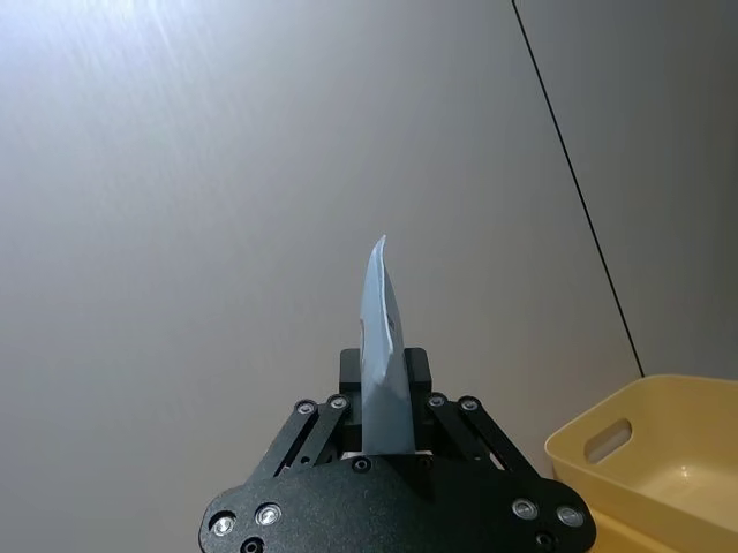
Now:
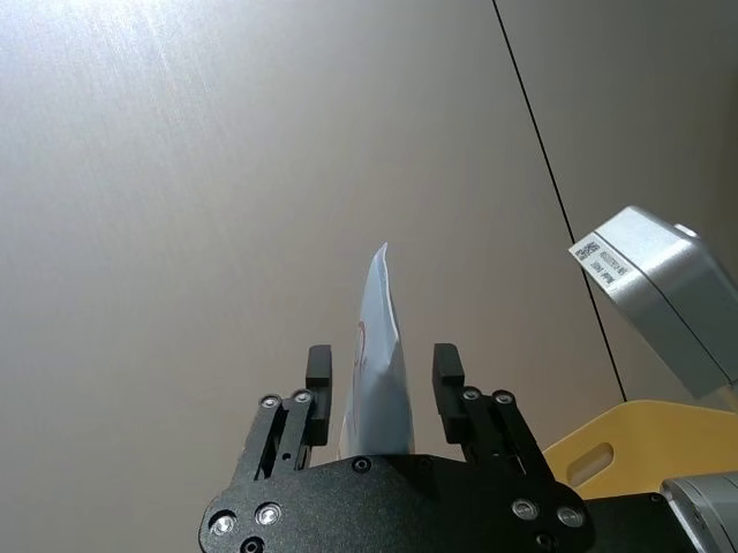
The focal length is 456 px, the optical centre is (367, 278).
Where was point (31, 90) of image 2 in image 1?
[29, 69]
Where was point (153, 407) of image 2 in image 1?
[165, 390]
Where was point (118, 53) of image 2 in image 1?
[116, 30]
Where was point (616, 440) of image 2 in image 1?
[633, 416]
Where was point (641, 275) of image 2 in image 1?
moved
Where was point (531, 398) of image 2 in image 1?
[546, 375]
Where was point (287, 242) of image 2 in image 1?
[295, 221]
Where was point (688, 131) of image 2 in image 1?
[703, 101]
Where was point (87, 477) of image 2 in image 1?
[101, 462]
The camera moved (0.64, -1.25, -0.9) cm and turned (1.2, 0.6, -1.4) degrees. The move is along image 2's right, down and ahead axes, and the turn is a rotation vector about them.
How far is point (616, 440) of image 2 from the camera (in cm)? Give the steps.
Same point in image 1: (633, 416)
Lens distortion: small
With the camera's turn undone = (633, 416) rotated by (-1.2, -0.6, 1.4) degrees = (625, 432)
Disparity in x = 625 - 616 = 9 px, too small to triangulate
Depth by eye ≈ 55.9 cm
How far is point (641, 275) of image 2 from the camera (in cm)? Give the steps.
Same point in image 1: it moved, so can't triangulate
Depth by eye ≈ 11.3 cm
